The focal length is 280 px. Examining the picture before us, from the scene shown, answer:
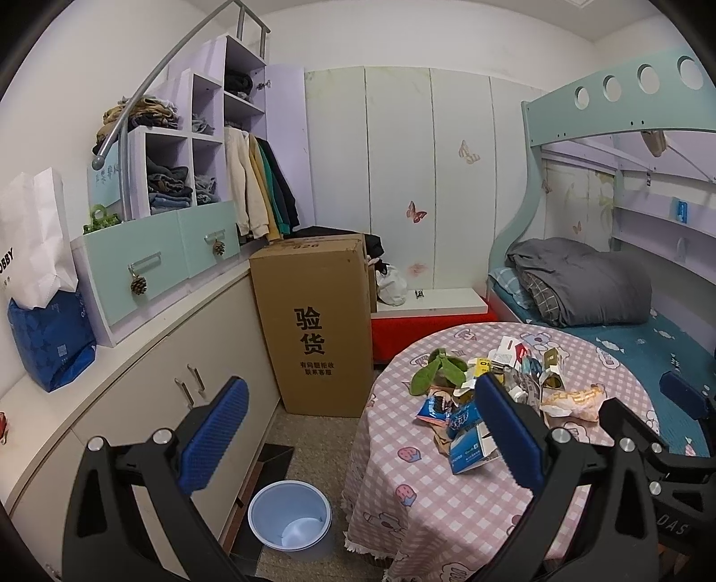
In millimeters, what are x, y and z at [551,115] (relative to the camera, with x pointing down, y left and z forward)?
(-1004, -1043, 971)

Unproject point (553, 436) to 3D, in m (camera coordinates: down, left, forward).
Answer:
(0.042, -0.059, 0.061)

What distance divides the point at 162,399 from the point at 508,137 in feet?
6.887

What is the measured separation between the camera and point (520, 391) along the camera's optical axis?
0.283 m

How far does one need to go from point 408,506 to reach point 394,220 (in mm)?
1560

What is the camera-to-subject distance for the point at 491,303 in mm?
1636

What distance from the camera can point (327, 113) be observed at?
139.2 cm

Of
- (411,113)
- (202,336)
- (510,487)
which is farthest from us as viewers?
(411,113)

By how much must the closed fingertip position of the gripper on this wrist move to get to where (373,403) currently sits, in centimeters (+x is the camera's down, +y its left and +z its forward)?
(13.7, -2.2, 30.2)

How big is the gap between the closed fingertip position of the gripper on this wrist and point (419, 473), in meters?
0.263

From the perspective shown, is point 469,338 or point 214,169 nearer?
point 469,338

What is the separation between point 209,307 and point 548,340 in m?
0.975

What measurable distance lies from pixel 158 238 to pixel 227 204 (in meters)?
0.421

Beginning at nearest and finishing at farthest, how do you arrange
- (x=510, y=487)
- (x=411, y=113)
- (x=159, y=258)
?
(x=510, y=487) < (x=159, y=258) < (x=411, y=113)

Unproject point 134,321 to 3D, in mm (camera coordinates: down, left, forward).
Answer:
(61, 632, 576)

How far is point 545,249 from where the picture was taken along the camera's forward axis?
1.364 m

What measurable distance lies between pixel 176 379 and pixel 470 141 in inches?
72.68

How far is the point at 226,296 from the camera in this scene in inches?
35.60

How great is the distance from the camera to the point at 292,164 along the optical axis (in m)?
1.461

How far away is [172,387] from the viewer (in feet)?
1.938

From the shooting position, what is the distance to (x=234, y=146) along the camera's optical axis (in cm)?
100.2

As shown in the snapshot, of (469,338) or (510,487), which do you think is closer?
(510,487)

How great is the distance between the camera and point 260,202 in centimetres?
112.8

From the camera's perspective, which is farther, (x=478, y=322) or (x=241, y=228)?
(x=478, y=322)

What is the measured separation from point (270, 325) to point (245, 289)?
0.635ft

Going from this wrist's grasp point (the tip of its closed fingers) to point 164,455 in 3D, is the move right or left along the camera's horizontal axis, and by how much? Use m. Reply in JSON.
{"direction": "left", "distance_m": 0.057}

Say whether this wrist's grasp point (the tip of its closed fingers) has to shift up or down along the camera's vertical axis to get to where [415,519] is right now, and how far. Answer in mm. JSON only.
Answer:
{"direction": "down", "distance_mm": 220}
